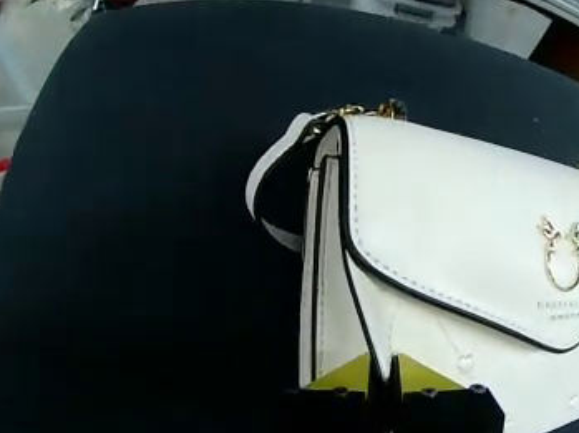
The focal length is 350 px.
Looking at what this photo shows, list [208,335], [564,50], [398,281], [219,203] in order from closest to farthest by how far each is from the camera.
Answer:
1. [398,281]
2. [208,335]
3. [219,203]
4. [564,50]

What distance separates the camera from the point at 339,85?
234mm

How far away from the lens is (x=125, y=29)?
9.93 inches

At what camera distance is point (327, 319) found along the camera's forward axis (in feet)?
0.388

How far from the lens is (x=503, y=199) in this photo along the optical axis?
0.125 m

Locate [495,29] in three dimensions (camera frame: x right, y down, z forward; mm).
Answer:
(642, -655, 912)

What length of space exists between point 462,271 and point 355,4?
1.165 metres

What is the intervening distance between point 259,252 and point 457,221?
0.104m

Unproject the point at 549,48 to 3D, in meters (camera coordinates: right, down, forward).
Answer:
(0.850, -0.614, 0.866)

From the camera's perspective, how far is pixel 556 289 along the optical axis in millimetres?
116

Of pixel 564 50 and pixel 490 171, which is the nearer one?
pixel 490 171

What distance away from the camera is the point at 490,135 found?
0.229 metres

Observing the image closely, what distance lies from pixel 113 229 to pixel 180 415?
0.349ft

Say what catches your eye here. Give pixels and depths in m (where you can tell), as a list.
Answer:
- small white handbag (485, 252): 0.117 m
- gold ring clasp (564, 252)

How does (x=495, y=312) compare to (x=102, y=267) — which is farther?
(x=102, y=267)

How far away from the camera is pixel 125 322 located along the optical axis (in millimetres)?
169

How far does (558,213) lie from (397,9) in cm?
95.2

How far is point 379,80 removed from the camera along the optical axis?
23.9 centimetres
